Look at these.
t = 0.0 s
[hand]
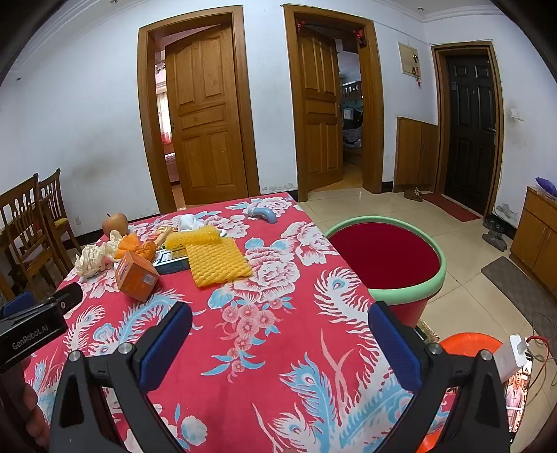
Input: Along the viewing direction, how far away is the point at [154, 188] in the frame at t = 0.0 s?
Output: roughly 1.68 meters
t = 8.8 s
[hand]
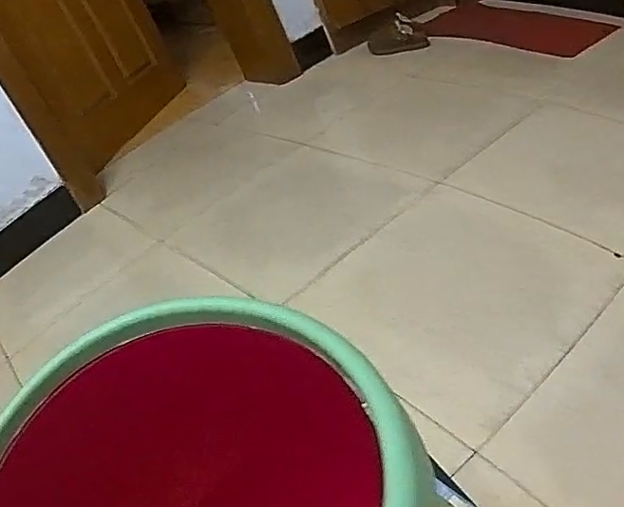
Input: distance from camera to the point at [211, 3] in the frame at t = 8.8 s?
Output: roughly 2.15 meters
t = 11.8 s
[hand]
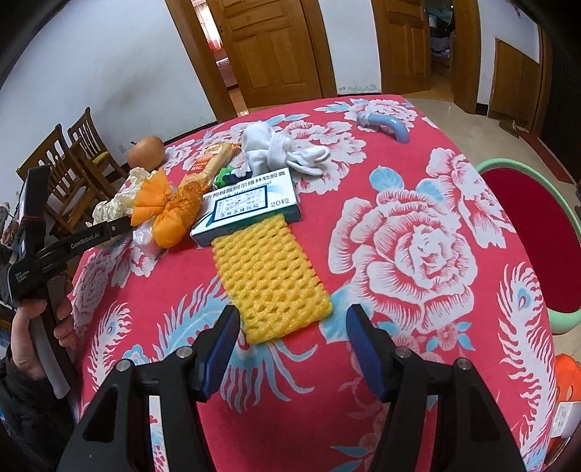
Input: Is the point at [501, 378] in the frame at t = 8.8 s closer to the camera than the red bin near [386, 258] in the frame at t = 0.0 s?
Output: nope
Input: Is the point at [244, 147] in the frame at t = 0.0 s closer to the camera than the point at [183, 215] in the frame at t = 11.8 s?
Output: nope
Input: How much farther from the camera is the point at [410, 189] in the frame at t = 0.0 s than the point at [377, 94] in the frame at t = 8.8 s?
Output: 0.35 meters
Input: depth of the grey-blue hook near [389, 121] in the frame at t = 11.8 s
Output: roughly 0.20 meters
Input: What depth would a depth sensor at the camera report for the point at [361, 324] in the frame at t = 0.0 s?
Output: roughly 0.19 meters
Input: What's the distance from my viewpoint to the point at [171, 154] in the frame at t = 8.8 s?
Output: roughly 1.95 meters
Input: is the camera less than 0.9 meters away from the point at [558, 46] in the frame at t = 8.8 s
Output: nope
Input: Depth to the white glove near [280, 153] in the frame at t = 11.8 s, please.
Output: roughly 0.18 meters
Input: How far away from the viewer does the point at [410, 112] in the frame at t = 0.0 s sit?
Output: roughly 1.73 meters
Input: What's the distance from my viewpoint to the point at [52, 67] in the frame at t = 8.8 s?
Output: roughly 1.89 meters
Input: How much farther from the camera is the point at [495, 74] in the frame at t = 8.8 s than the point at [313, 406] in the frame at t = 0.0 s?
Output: 1.61 meters
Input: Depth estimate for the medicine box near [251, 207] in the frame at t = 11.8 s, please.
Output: roughly 0.17 meters
